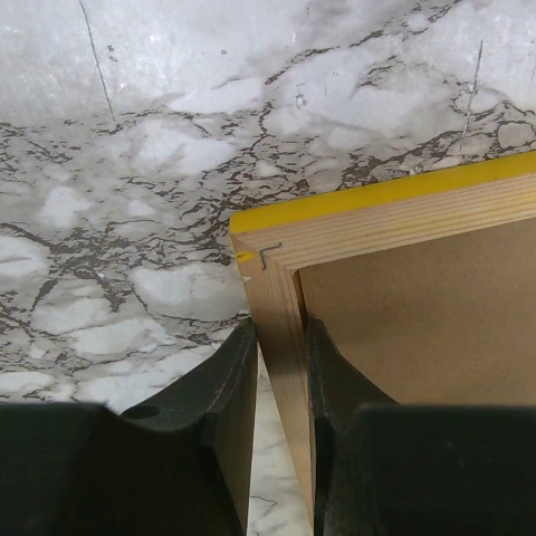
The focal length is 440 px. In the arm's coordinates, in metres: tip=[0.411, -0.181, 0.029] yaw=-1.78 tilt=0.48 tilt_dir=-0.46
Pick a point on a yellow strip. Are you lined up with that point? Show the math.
Yellow strip: at (518, 161)
Where the gripper would land: (283, 328)
Offset right in the image ≈ 0.077 m
Offset up in the image ≈ 0.054 m
Image right, in the arm's axes = (cos(yaw), sin(yaw)) = (cos(-1.78), sin(-1.78)) = (-0.208, -0.978)
Image up, in the arm's axes = (-sin(yaw), cos(yaw)) = (0.978, -0.208)
Move = offset right × image right + offset up × image up = 0.077 × (-0.208, -0.978) + 0.054 × (0.978, -0.208) = (0.037, -0.087) m
Goal = tip + move = (0.411, -0.181) + (0.037, -0.087) = (0.448, -0.268) m
Length of the move = √(0.037² + (-0.087)²) = 0.095 m
Lined up (within 0.02 m)? 0.095 ≥ 0.02, so no
